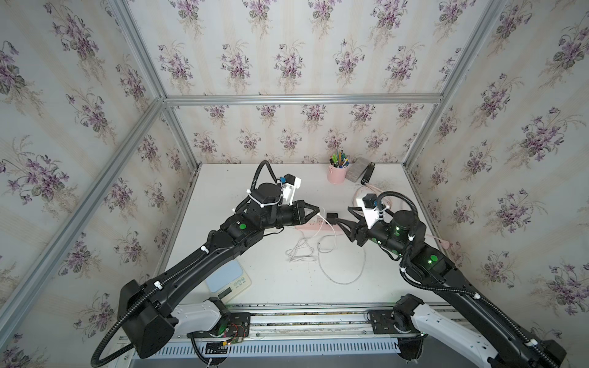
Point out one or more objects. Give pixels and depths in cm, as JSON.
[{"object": "black stapler", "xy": [369, 169], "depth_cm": 118.8}, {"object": "pink metal pen bucket", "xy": [336, 175], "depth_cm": 111.4}, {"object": "aluminium enclosure frame", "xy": [165, 102], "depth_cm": 93.1}]
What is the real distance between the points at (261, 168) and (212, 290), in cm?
52.1
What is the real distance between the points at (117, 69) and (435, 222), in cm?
138.5
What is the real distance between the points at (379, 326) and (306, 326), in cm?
24.0
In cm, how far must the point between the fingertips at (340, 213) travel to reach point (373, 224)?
11.1
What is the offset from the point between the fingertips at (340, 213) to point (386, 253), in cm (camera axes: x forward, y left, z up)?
-8.1, -10.8, -9.8
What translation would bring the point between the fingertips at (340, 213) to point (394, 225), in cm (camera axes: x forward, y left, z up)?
-16.7, -9.1, -0.8
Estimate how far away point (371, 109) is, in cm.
104.1
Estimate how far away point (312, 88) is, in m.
0.965
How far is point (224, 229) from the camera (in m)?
0.510
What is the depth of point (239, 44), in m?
0.829
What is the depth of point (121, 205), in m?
0.748
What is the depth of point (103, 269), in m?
0.667
